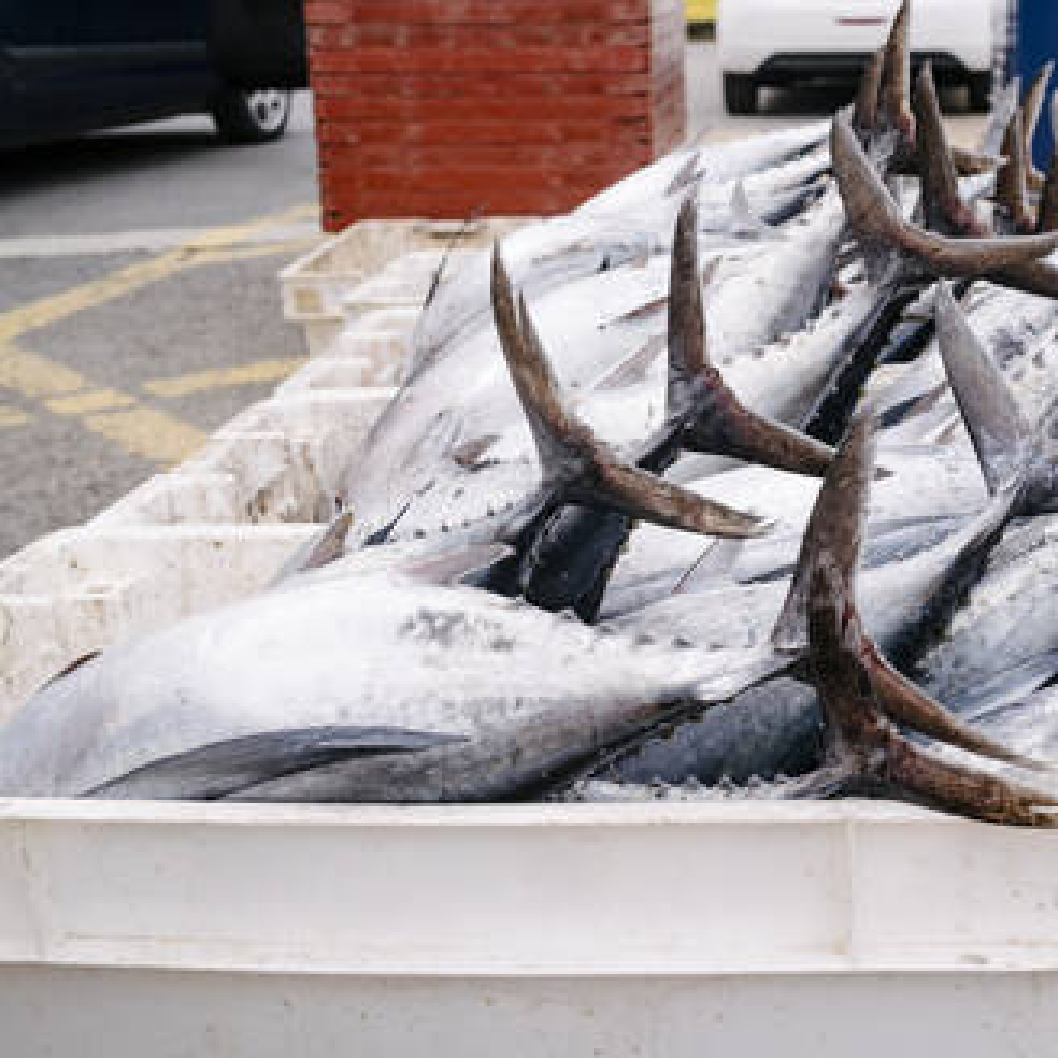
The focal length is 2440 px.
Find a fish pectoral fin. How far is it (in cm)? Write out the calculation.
Location: (262, 759)
Edge pixels: (85, 795), (466, 740)
Apparent size = sqrt((466 - 85)**2 + (795 - 740)**2) = 385 px
Real size ~ 24.8 cm
Depth = focal length * real size / apparent size = 2440 * 24.8 / 385 = 157.2 cm
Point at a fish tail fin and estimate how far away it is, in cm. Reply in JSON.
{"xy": [904, 711], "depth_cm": 152.6}
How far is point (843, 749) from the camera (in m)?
1.549
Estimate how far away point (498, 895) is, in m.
1.550
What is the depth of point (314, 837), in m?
1.542
